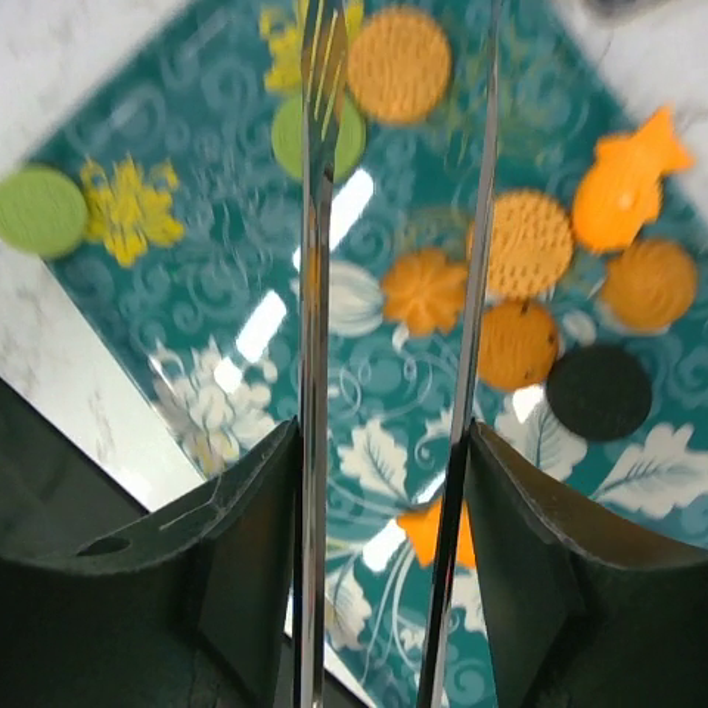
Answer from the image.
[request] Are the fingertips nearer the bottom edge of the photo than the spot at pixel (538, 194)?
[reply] yes
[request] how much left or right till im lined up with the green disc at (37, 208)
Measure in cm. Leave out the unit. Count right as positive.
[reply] -17.5
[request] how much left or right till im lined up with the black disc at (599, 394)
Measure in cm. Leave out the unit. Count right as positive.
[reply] 9.8
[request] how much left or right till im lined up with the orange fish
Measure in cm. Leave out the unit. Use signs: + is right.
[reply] 10.4
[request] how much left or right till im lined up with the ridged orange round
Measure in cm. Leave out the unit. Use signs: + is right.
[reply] 0.6
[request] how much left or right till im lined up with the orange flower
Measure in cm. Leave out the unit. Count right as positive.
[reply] 1.9
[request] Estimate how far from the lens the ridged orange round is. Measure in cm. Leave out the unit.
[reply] 25.7
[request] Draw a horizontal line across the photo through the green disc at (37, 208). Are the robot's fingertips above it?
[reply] no
